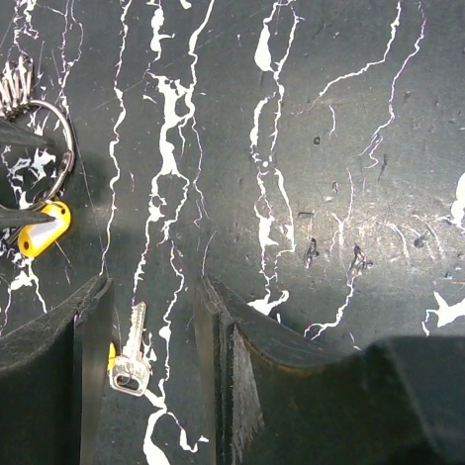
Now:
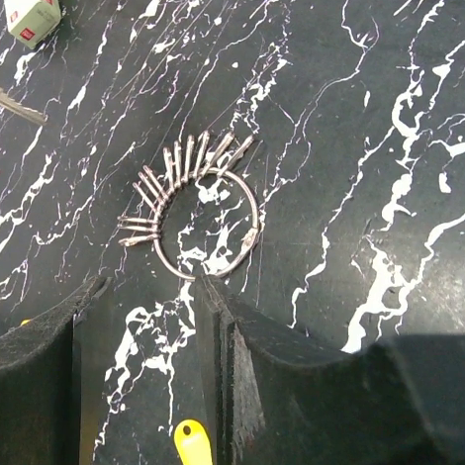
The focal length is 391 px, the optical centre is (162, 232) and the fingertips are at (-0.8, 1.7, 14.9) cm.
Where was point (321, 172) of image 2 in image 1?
[96, 41]
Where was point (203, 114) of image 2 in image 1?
out of view
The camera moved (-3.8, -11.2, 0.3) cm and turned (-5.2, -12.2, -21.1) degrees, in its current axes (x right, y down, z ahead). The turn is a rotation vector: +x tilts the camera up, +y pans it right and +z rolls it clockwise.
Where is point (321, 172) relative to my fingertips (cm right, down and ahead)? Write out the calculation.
Same point in image 1: (96, 41)
Lens distortion: small
With the camera's turn undone = (96, 41) rotated by (5.2, 12.2, 21.1) degrees = (261, -2)
Parallax in y = -2 - 172 = -174 px
Pixels from centre = -2 - 232 = -234 px
Depth = (focal length * move down - pixels from centre * move ahead) / parallax = (391 * (-11.2) - (-234) * 0.3) / (-174) = (-4379.2 - (-70.2)) / (-174) = -4309 / (-174) = 24.8 cm
Right of the camera = (x - centre x) * depth / focal length = (321 - 162) * 24.8 / 391 = 10.1 cm
Down from the camera = (y - centre y) * depth / focal length = (172 - 232) * 24.8 / 391 = -3.8 cm
Offset = (right, down, depth) - fingertips = (10.1, -3.8, 24.8) - (-0.8, 1.7, 14.9) = (10.9, -5.5, 9.9) cm
Between the fingers? no
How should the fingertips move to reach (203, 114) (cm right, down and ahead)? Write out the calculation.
Same point in image 1: out of view, so can't triangulate
Estimated depth ~ 30.5 cm
Right of the camera = (x - centre x) * depth / focal length = (203 - 162) * 30.5 / 391 = 3.2 cm
Down from the camera = (y - centre y) * depth / focal length = (114 - 232) * 30.5 / 391 = -9.2 cm
Offset = (right, down, depth) - fingertips = (3.2, -9.2, 30.5) - (-0.8, 1.7, 14.9) = (4.0, -10.9, 15.6) cm
Between the fingers? no
